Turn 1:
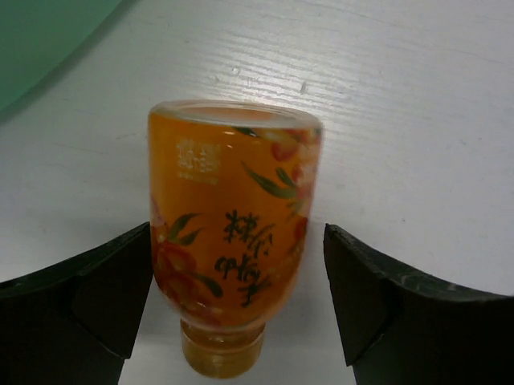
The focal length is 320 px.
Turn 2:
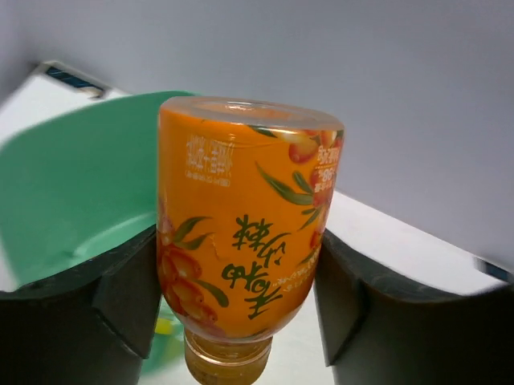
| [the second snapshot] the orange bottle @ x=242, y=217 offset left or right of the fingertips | 0.3 cm right |
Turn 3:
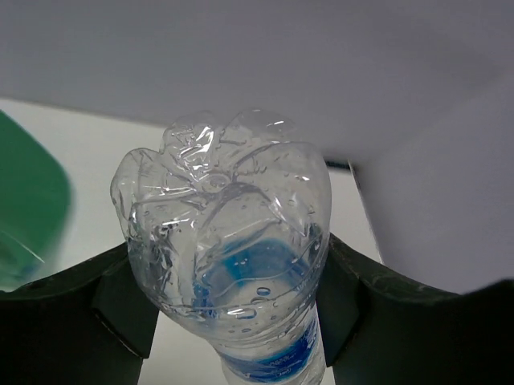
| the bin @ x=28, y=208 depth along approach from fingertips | 10.8 cm |
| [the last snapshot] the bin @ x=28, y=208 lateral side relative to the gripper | left |
